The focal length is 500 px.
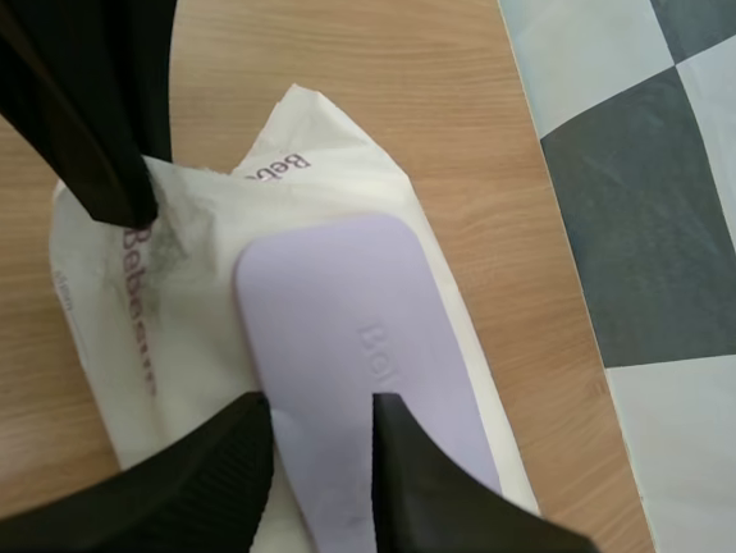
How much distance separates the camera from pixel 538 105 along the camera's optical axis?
325 millimetres

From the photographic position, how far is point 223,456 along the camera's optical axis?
0.089m

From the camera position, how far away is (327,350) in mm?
135

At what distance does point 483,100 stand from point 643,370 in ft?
0.626

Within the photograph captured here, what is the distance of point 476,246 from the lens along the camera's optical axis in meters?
0.280

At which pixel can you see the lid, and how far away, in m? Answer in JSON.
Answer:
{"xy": [352, 310], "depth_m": 0.140}

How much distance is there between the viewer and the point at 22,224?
181 mm

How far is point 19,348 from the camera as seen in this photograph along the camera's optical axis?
0.172 meters

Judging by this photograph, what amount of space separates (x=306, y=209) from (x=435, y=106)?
0.172m

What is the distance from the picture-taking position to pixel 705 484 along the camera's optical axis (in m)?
0.264

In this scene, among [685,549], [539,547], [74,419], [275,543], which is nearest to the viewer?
[539,547]

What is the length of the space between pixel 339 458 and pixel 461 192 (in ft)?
0.621

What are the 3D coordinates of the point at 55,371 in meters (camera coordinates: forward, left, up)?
(0.175, 0.110, -0.034)

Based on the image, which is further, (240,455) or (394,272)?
(394,272)

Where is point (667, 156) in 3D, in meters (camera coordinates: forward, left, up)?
(0.267, -0.165, 0.066)

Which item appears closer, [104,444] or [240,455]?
[240,455]

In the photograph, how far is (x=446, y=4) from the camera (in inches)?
12.37

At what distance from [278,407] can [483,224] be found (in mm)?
192
